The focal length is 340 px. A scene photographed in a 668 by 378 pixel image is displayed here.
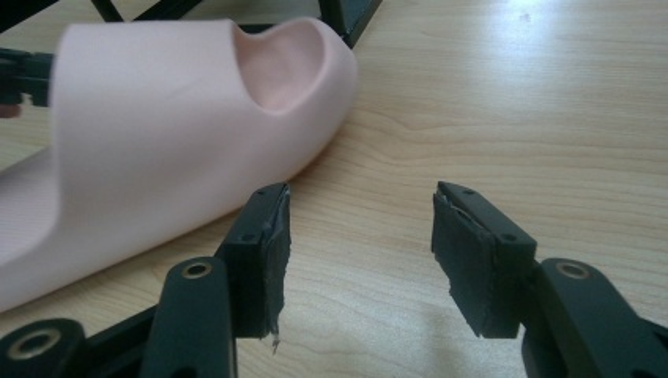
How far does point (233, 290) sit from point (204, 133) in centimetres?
9.3

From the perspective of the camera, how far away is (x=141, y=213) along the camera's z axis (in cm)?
15.2

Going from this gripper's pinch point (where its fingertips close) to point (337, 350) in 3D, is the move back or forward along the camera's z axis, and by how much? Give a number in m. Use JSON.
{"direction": "forward", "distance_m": 0.022}

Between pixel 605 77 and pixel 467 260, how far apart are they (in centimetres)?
19.3

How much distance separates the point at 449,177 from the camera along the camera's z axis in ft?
0.579

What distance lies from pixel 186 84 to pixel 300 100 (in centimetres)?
5.0

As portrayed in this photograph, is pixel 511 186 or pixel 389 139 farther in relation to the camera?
pixel 389 139

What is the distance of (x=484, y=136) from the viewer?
18.9cm

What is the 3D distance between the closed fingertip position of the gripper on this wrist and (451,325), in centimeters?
6.3

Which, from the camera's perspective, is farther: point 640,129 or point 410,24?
point 410,24

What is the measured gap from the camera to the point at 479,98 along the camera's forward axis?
208 mm

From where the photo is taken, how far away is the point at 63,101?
0.127 meters

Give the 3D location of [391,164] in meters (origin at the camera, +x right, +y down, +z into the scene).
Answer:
(0.032, -0.013, 0.189)

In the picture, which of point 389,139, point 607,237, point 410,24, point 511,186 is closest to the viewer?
point 607,237

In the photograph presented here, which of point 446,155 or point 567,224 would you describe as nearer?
point 567,224

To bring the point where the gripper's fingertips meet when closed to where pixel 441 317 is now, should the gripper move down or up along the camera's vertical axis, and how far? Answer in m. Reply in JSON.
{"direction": "down", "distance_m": 0.044}

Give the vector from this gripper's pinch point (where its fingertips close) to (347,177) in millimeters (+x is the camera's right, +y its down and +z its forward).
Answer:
(-1, -13, 77)

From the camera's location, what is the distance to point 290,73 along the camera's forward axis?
0.616 ft

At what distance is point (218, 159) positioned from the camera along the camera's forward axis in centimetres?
15.3

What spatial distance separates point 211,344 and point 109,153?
11.6cm

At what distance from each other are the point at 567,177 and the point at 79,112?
8.38 inches

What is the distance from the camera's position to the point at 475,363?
0.404ft

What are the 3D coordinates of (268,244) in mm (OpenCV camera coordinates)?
(-14, 12, 75)

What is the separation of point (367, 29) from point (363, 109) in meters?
0.103

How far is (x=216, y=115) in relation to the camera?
146mm

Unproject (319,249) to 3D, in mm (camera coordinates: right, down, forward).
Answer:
(-7, 29, 164)

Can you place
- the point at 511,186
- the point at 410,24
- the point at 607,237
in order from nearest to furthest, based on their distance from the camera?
the point at 607,237, the point at 511,186, the point at 410,24
